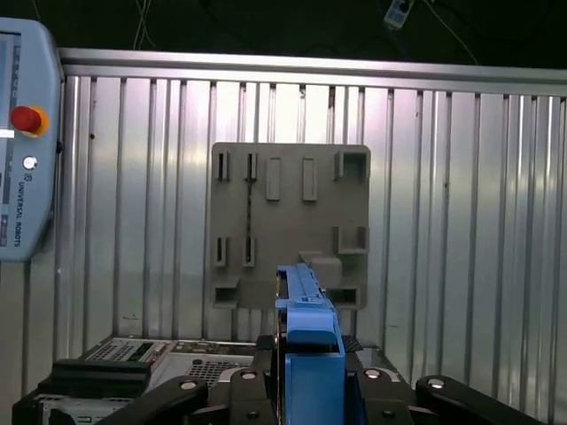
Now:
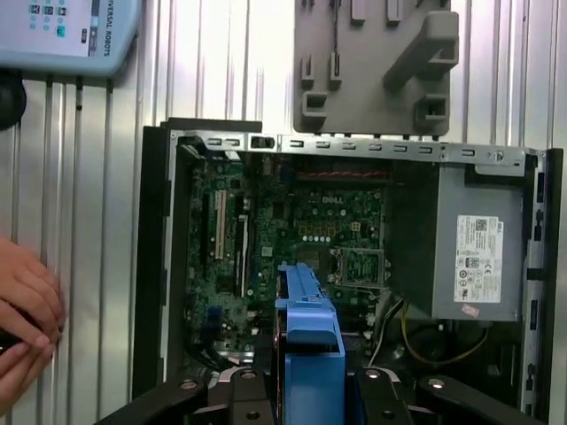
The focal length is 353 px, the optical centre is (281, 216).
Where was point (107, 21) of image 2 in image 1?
[17, 212]
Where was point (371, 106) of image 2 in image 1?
hidden
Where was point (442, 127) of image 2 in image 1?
[359, 304]
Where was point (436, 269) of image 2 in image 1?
out of view
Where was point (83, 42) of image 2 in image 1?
out of view
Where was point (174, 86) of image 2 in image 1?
[92, 261]
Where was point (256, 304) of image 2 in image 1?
out of view
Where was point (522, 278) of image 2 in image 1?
out of view
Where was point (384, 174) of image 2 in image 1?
out of view
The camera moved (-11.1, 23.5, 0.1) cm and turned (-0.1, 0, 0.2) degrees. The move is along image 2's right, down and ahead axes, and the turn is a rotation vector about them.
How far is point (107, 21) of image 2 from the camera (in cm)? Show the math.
Same point in image 1: (17, 212)
Lens distortion: small
Corrected for the turn = (17, 212) rotated by (0.1, 0, -0.2) degrees = (17, 212)
Parallax in y = 212 - 21 = 191 px
Pixels from centre = 212 - 216 = -4 px
Depth = (focal length · move down - pixels from centre · move ahead) / parallax = (353 · 23.5 - (-4) · 0.1) / 191 = (8295.5 - (-0.4)) / 191 = 8295.9 / 191 = 43.4 cm
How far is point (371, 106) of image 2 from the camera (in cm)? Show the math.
Same point in image 1: hidden, so can't triangulate
Depth by eye ≈ 46.6 cm
